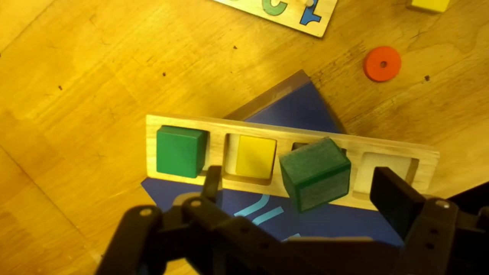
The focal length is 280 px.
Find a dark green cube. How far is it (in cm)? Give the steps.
Location: (315, 171)
Edge pixels: (305, 145), (329, 202)
Apparent size = √((329 - 305)² + (202 - 145)²) = 62 px
Real size ≈ 4.2 cm
Distance from the camera = focal length · real size / apparent size = 280 · 4.2 / 62 = 19.0 cm
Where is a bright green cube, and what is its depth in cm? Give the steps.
Location: (176, 152)
Edge pixels: (156, 148), (205, 155)
Apparent size = √((205 - 156)² + (155 - 148)²) = 49 px
Real size ≈ 3.7 cm
Distance from the camera = focal length · real size / apparent size = 280 · 3.7 / 49 = 21.1 cm
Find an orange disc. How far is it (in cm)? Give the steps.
Location: (376, 72)
Edge pixels: (376, 47), (387, 80)
Apparent size = √((387 - 376)² + (80 - 47)²) = 35 px
Real size ≈ 3.7 cm
Distance from the camera = focal length · real size / apparent size = 280 · 3.7 / 35 = 29.6 cm
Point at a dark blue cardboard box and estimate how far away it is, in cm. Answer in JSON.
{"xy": [340, 221], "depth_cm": 23.5}
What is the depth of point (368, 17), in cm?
29.3
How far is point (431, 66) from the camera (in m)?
0.300
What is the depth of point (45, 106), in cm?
37.3
